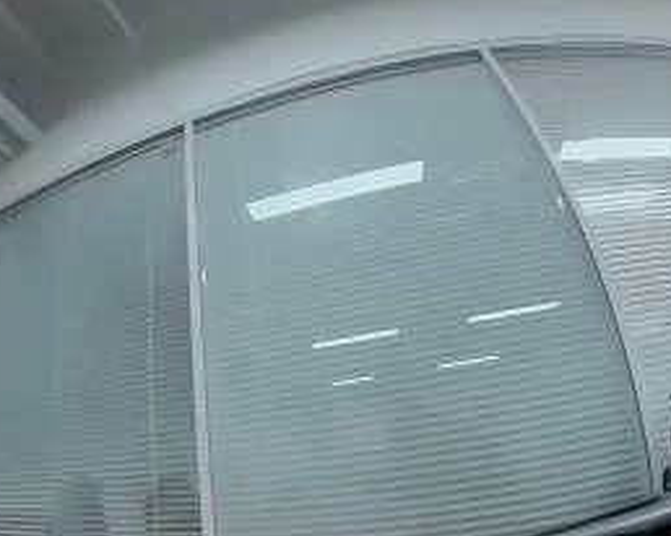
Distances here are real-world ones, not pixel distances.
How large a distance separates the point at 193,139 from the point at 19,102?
4.801ft

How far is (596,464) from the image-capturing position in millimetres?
801

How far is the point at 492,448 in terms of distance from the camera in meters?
0.842

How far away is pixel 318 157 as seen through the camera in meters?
1.316

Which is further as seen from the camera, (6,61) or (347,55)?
(6,61)

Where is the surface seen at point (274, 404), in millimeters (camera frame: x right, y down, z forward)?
(-148, 341, 941)

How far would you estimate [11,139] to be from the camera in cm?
162.2

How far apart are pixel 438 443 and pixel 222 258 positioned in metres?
0.793

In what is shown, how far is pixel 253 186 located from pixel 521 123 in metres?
0.883

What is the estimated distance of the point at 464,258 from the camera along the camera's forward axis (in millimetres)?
1085

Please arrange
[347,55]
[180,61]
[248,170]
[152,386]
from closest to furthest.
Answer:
1. [152,386]
2. [248,170]
3. [347,55]
4. [180,61]

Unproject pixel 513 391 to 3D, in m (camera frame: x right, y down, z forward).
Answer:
(0.436, 0.272, 0.903)

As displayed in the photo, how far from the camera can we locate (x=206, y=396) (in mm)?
958

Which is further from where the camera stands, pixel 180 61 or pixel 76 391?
pixel 180 61

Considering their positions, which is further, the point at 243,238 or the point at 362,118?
the point at 362,118

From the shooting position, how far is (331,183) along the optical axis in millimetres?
1257

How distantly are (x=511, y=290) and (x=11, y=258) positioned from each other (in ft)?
5.965

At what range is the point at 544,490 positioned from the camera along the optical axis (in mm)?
784

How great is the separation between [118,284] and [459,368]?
1.064m

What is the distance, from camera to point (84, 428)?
95.6cm

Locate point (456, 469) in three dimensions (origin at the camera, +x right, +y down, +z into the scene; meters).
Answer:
(0.297, 0.443, 0.826)

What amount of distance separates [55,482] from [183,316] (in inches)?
26.66

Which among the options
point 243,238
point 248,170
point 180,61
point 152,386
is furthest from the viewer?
point 180,61
